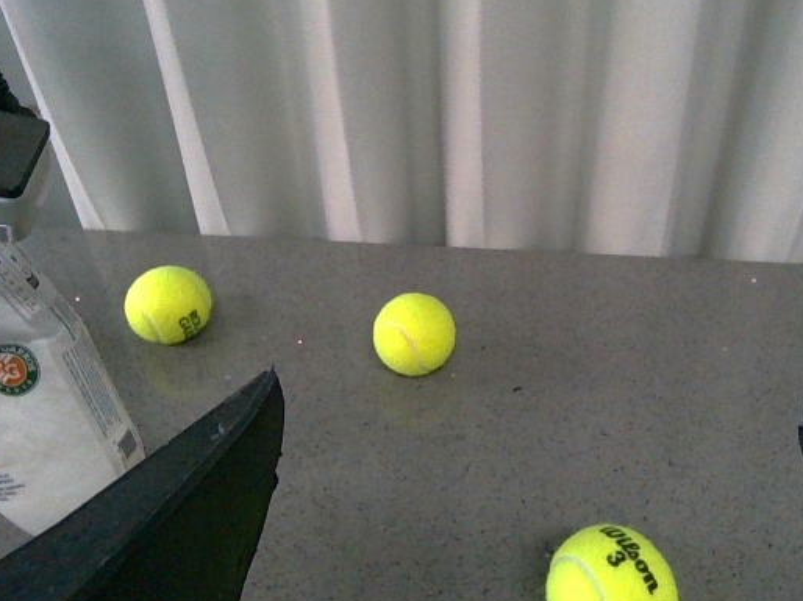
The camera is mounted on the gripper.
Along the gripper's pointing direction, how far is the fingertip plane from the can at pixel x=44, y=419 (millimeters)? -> 138mm
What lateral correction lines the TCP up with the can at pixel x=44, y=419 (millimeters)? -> Left: 216mm
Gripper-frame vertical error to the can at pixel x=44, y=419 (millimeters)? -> Down: 145mm
